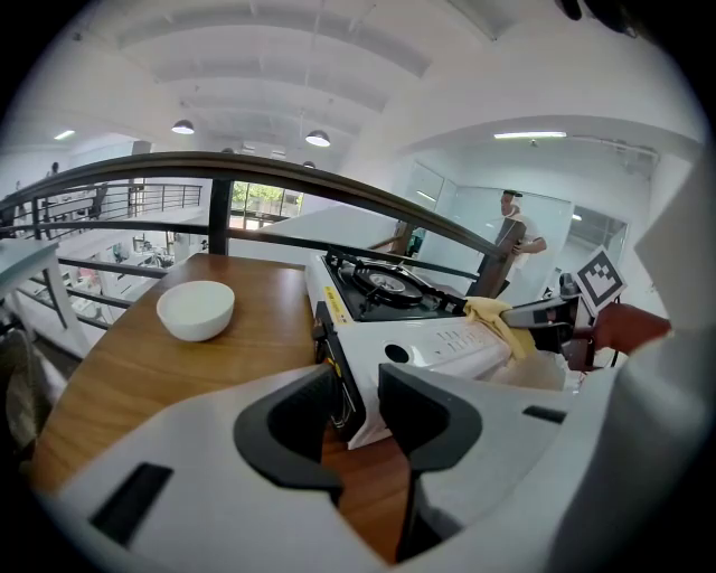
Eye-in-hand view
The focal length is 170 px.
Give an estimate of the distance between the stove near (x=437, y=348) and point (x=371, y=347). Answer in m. 0.077 m
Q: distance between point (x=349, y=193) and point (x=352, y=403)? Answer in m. 0.551 m
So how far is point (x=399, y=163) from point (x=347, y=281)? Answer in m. 3.594 m
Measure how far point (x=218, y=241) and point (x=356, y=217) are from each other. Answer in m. 1.865 m
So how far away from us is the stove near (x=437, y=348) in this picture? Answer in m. 0.162 m
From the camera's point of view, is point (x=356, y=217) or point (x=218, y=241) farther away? point (x=356, y=217)
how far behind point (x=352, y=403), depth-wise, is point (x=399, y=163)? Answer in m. 2.740 m
